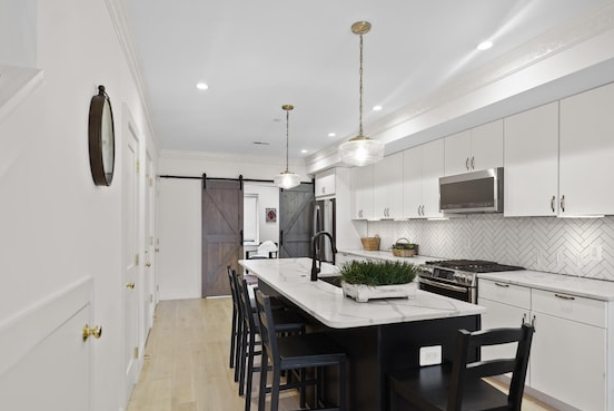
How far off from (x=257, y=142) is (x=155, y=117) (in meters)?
1.73

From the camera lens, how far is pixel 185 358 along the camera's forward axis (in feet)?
11.5

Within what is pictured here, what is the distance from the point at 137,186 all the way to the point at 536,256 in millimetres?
3816

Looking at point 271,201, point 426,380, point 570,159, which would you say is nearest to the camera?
point 426,380

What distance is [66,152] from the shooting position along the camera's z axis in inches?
52.0

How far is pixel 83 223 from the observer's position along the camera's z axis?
154 centimetres

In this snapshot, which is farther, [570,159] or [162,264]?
[162,264]

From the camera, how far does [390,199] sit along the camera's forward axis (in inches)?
205

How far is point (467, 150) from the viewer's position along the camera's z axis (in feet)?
12.7

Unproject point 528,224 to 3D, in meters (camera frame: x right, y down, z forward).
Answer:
(2.17, 0.19, 3.53)

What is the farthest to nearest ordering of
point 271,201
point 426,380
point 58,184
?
point 271,201 > point 426,380 > point 58,184

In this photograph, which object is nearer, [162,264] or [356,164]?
[356,164]

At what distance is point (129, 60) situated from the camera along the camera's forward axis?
271 centimetres

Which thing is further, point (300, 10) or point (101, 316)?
point (300, 10)

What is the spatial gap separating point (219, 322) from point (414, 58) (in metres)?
3.96

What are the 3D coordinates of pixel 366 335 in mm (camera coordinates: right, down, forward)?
(306, 672, 1815)

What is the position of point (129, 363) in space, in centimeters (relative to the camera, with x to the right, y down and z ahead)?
(-141, 125, 273)

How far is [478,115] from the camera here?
3414mm

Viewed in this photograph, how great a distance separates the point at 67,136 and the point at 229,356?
2821 mm

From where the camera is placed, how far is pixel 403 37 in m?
2.66

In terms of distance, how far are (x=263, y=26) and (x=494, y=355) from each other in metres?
3.29

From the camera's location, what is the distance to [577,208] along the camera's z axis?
2833 mm

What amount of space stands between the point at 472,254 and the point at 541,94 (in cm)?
195
